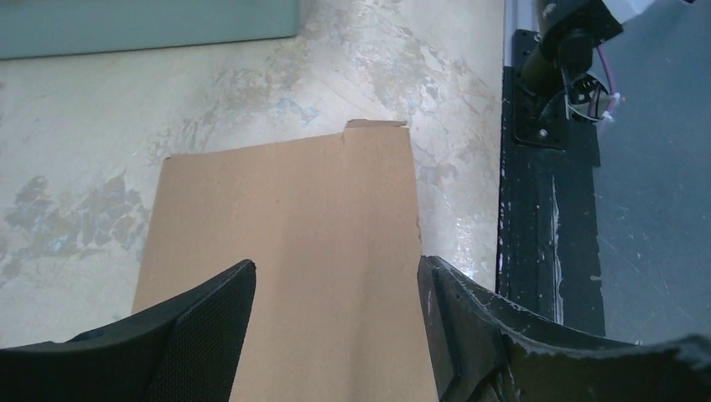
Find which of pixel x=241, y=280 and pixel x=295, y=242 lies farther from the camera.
Pixel x=295, y=242
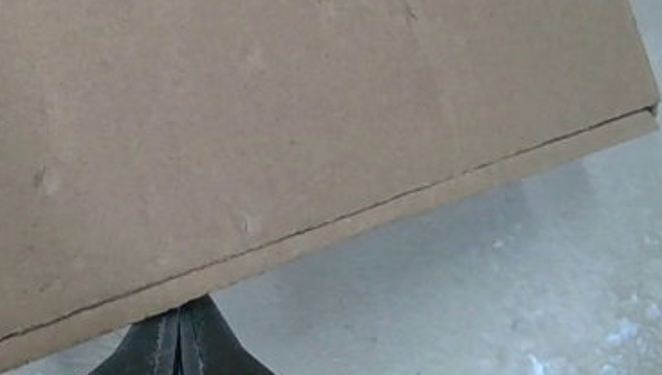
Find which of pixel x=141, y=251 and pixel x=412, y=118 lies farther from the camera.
Pixel x=412, y=118
